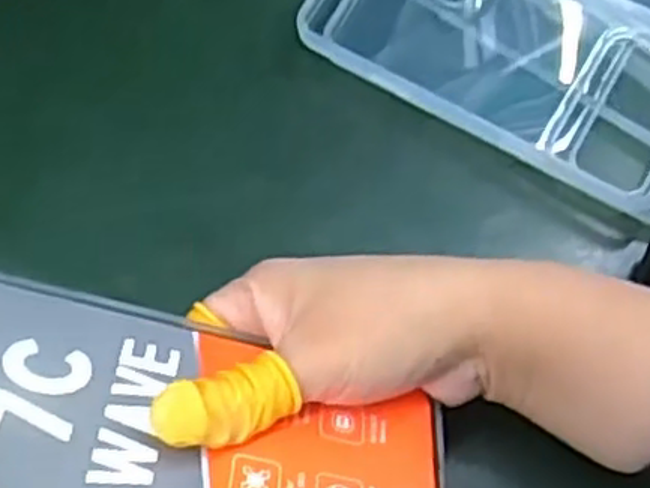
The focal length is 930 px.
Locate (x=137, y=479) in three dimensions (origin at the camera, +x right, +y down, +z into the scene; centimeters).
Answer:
(-4.9, 6.2, 24.8)

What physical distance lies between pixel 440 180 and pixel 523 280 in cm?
10.8

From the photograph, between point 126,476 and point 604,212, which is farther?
point 604,212

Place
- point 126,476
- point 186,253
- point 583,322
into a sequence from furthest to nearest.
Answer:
point 186,253 → point 583,322 → point 126,476

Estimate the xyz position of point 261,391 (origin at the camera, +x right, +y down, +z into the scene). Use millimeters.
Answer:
(-17, 41, 262)

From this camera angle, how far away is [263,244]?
35.8 centimetres

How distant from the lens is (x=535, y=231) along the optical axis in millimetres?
377

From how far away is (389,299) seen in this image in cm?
27.9

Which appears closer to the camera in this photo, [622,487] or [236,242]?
[622,487]

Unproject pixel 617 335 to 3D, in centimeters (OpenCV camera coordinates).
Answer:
(8.6, 2.7, 26.9)

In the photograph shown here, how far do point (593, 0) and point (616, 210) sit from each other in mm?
96

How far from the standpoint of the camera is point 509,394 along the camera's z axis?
30.0cm

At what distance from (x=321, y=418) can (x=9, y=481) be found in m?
0.090

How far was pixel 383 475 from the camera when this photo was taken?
0.896ft

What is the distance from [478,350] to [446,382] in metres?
0.015

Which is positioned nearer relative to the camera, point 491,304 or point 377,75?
point 491,304

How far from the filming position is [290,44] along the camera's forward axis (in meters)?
0.393

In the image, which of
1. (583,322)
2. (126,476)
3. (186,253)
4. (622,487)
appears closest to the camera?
(126,476)

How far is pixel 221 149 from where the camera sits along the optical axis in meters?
0.379

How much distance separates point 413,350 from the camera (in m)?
0.274

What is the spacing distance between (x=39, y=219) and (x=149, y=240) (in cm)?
4.5

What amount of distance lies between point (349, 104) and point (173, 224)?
0.286 ft

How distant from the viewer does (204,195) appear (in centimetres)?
37.1
